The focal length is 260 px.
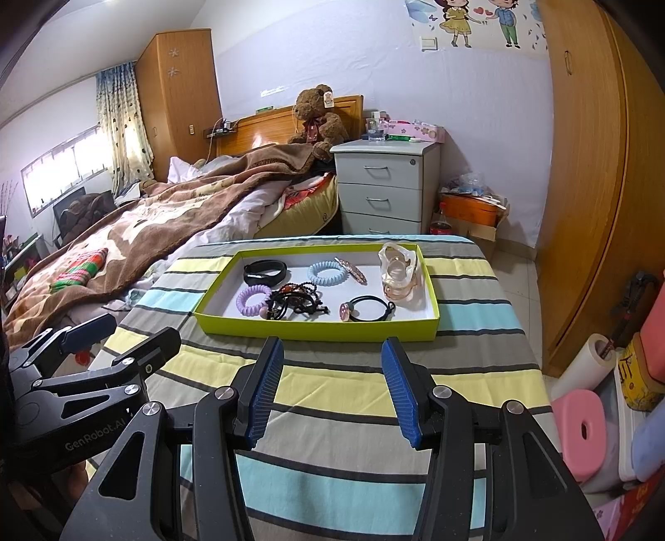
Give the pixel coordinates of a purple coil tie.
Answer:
[254,300]

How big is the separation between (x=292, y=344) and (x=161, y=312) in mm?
236

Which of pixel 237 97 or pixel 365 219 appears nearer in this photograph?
pixel 365 219

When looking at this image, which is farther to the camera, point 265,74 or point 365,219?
point 265,74

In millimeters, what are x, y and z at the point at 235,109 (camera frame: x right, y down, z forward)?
(-831, -1487, 1769)

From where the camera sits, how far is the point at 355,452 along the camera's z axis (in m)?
0.170

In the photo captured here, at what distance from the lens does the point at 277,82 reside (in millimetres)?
1440

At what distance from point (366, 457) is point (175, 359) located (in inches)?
9.48

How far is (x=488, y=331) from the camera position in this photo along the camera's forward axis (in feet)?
0.803

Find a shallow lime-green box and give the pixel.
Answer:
[316, 331]

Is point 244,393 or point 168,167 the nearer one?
point 244,393

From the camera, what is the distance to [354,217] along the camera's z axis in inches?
45.65

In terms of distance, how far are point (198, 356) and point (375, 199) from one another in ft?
3.161

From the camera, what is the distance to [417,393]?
7.7 cm

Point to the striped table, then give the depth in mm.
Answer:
[341, 479], 152 mm

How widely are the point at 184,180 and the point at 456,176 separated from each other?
179.6cm

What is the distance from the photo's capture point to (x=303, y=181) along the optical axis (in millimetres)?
1126

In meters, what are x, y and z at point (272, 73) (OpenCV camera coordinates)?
(-0.437, -1.535, 1.407)

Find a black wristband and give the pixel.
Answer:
[265, 272]

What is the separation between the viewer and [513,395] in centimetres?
17.7

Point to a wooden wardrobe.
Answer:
(590, 187)

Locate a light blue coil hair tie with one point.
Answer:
(327, 273)

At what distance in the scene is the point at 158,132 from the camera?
5.529ft
